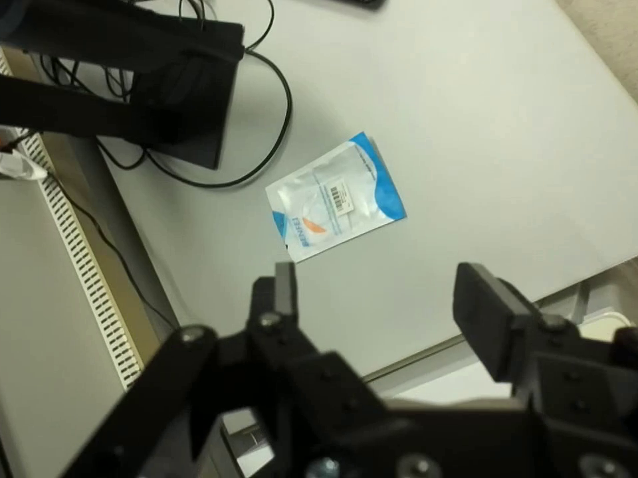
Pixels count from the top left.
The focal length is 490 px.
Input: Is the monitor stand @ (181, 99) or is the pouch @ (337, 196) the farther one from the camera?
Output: monitor stand
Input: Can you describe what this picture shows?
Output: A dark robot gripper is held above a pale desk with a blue and white packet on it, near a black stand and some cables.
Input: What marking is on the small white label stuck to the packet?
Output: The label has a black barcode printed on it.
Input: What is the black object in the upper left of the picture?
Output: It looks like a monitor stand with a flat base.
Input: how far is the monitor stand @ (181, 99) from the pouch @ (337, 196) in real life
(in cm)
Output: 37.9
